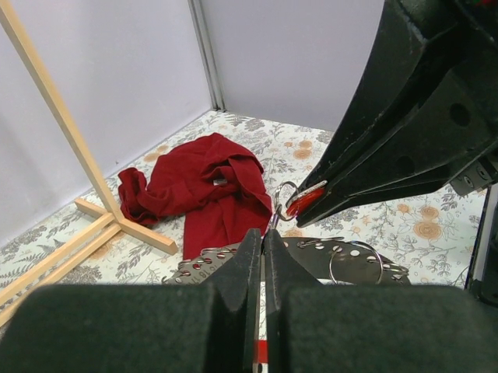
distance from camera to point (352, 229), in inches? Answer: ~20.2 inches
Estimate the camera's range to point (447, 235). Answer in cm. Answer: ~47.2 centimetres
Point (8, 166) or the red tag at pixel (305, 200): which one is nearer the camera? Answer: the red tag at pixel (305, 200)
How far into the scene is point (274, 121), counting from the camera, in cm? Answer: ~93.8 centimetres
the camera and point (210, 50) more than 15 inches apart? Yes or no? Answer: yes
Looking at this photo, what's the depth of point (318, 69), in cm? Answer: ~76.9 centimetres
